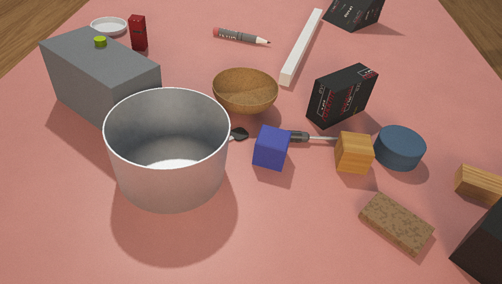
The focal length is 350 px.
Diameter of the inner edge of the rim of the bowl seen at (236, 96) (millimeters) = 83
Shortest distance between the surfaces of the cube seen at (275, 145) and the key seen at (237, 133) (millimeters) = 18
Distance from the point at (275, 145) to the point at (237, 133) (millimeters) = 70
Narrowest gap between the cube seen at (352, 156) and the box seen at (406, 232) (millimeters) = 29
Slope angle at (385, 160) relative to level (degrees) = 90
